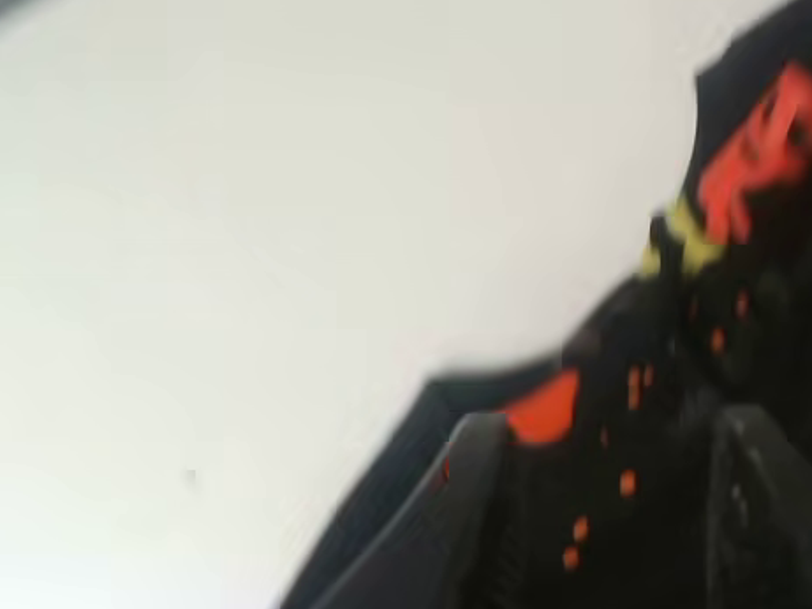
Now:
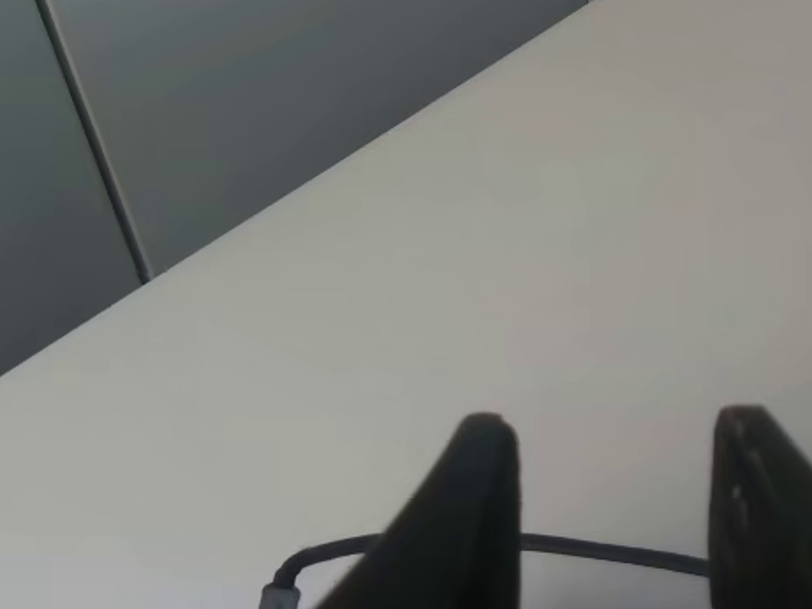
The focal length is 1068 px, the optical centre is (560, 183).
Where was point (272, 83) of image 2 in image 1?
out of view
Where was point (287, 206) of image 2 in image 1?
out of view
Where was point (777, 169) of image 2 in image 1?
out of view
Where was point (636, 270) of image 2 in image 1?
out of view
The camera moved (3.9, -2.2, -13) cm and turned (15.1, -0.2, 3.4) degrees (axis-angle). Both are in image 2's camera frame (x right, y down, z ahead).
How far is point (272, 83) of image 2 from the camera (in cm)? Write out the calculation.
Match in image 1: out of view, so can't triangulate
Depth: about 73.1 cm
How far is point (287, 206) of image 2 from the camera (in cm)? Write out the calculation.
Match in image 1: out of view, so can't triangulate
Depth: about 57.3 cm
